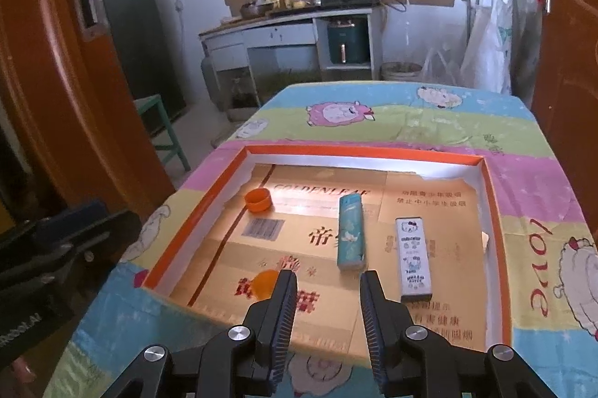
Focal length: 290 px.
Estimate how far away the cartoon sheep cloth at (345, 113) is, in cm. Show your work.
True span ≈ 11.4 cm
Edges: (308, 114), (373, 113)
Span in the image = √((373 - 308)² + (114 - 113)²) = 65 px
Depth = focal length × true span / span in the image = 290 × 11.4 / 65 = 50.9 cm
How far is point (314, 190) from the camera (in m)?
0.327
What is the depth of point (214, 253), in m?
0.273
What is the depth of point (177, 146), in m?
1.554
